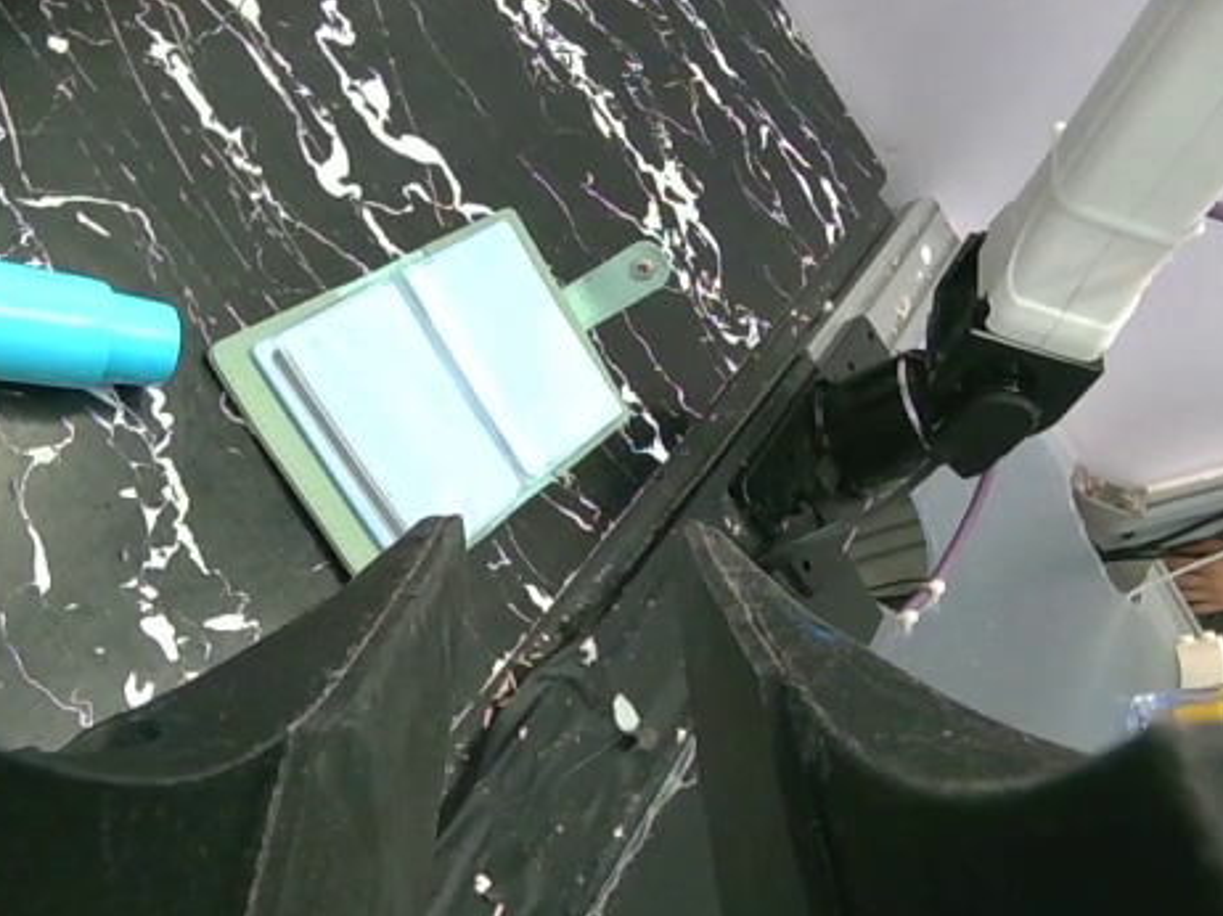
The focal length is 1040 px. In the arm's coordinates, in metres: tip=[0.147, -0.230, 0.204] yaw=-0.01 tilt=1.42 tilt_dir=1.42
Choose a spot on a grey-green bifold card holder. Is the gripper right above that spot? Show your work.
Grey-green bifold card holder: pixel (446, 385)
Going straight down, the gripper lands at: (89, 740)
Gap right in the picture ≈ 0.093 m
Gap up in the picture ≈ 0.138 m
Picture right, in the arm's axes = (cos(yaw), sin(yaw)) = (cos(-0.01), sin(-0.01)) = (1.000, -0.010)
Picture up, in the arm's axes = (-sin(yaw), cos(yaw)) = (0.010, 1.000)
Move = gap right * picture right + gap up * picture up = 0.093 * (1.000, -0.010) + 0.138 * (0.010, 1.000) = (0.094, 0.137) m
New position = tip + move = (0.147, -0.230) + (0.094, 0.137) = (0.241, -0.093) m
Distance to move = sqrt(0.094^2 + 0.137^2) = 0.166 m
Lined up (within 0.02 m)? 0.166 >= 0.02, so no
